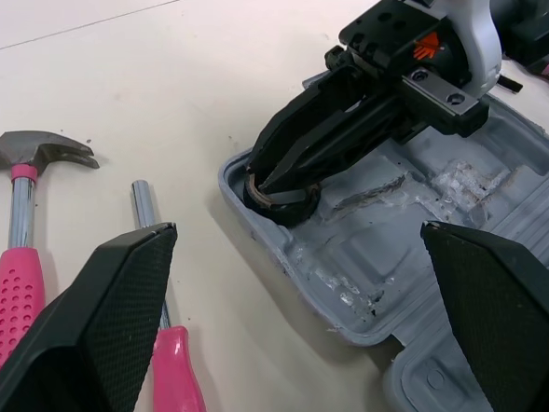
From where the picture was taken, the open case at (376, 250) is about two hundred four millimetres away.
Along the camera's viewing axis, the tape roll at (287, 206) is one hundred ninety-five millimetres out.
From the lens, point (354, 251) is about two hundred two millimetres away.
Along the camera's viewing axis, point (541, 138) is two hundred thirty-nine millimetres out.
